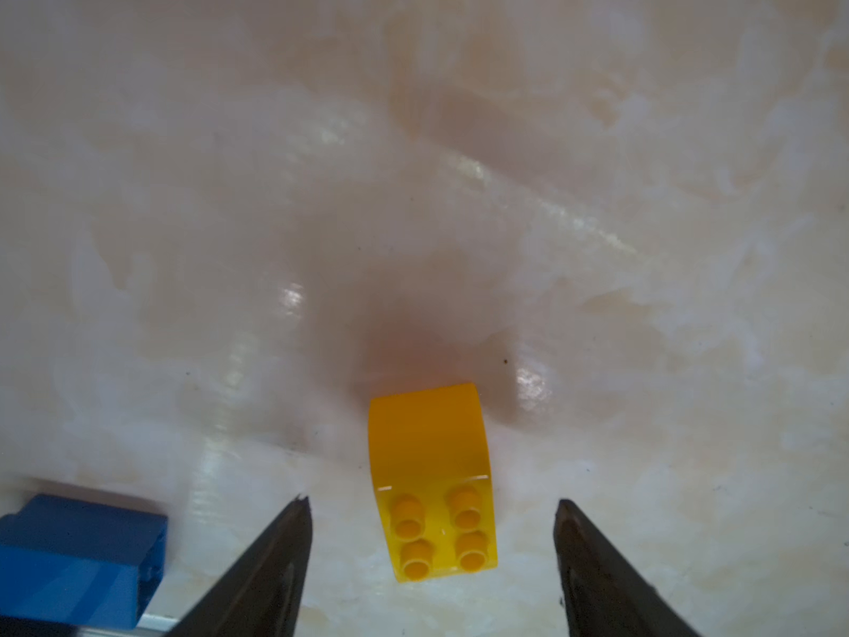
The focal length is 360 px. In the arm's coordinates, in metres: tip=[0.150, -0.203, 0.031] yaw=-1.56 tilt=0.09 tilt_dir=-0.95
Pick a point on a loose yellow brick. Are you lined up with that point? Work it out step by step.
Loose yellow brick: at (434, 479)
Spot straight below the gripper: (427, 504)
Gap right in the image ≈ 0.002 m
Gap up in the image ≈ 0.007 m
Image right, in the arm's axes = (cos(yaw), sin(yaw)) = (cos(-1.56), sin(-1.56)) = (0.011, -1.000)
Image up, in the arm's axes = (-sin(yaw), cos(yaw)) = (1.000, 0.011)
Move = gap right · image right + gap up · image up = 0.002 · (0.011, -1.000) + 0.007 · (1.000, 0.011) = (0.007, -0.002) m
New position = tip + move = (0.150, -0.203) + (0.007, -0.002) = (0.157, -0.205) m
Length of the move = √(0.007² + (-0.002)²) = 0.007 m
Lined up (within 0.02 m)? 0.007 < 0.02, so yes
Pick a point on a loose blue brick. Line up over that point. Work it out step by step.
Loose blue brick: at (76, 556)
Spot straight below the gripper: (427, 504)
Gap right in the image ≈ -0.102 m
Gap up in the image ≈ -0.017 m
Image right, in the arm's axes = (cos(yaw), sin(yaw)) = (cos(-1.56), sin(-1.56)) = (0.011, -1.000)
Image up, in the arm's axes = (-sin(yaw), cos(yaw)) = (1.000, 0.011)
Move = gap right · image right + gap up · image up = -0.102 · (0.011, -1.000) + (-0.017) · (1.000, 0.011) = (-0.018, 0.102) m
New position = tip + move = (0.150, -0.203) + (-0.018, 0.102) = (0.132, -0.101) m
Length of the move = √((-0.018)² + 0.102²) = 0.104 m
Lined up before the move (within 0.02 m)? 0.104 ≥ 0.02, so no
